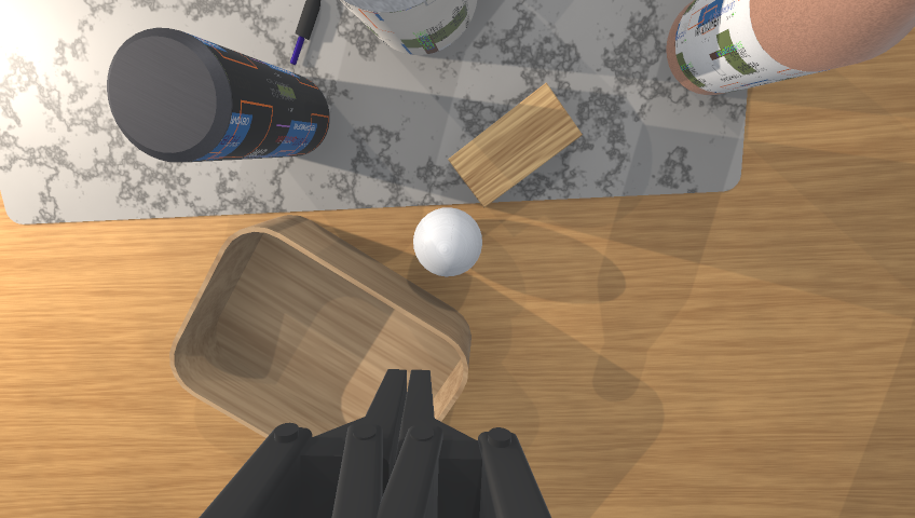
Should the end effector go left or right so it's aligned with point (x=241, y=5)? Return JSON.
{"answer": "left"}
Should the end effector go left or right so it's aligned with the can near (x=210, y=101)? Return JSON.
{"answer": "left"}
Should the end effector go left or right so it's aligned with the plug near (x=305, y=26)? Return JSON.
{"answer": "left"}
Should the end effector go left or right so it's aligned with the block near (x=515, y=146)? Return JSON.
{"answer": "right"}
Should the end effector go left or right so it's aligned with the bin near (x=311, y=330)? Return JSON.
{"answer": "left"}
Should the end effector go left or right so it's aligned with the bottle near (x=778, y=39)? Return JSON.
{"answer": "right"}
